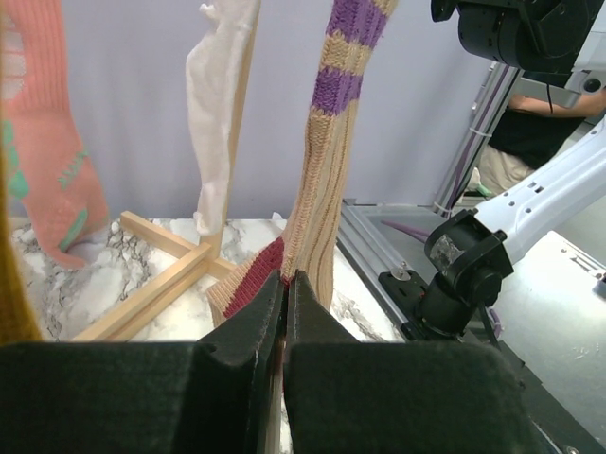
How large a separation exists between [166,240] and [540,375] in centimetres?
49.5

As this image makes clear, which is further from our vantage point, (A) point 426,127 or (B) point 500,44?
(A) point 426,127

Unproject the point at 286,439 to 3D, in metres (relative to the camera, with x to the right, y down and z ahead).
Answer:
(-0.004, 0.039, 0.069)

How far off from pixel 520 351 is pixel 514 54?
0.39 meters

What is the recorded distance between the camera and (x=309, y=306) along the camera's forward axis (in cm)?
10.3

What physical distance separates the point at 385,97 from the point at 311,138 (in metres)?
0.56

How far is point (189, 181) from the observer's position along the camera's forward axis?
1.854ft

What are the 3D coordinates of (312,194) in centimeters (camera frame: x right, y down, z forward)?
(0.2, -1.2, 12.2)

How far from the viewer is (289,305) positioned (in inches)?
4.19

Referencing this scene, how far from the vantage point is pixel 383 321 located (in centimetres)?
47.2

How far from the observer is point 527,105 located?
132.0 centimetres

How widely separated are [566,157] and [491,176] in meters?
1.19

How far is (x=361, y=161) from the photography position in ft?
2.23

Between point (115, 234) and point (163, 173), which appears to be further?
point (163, 173)

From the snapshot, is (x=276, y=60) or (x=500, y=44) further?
(x=276, y=60)

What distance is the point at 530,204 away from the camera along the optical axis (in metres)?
0.39

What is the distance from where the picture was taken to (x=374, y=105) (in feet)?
2.04

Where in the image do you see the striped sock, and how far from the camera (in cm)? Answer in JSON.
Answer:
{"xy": [326, 180], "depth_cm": 12.5}
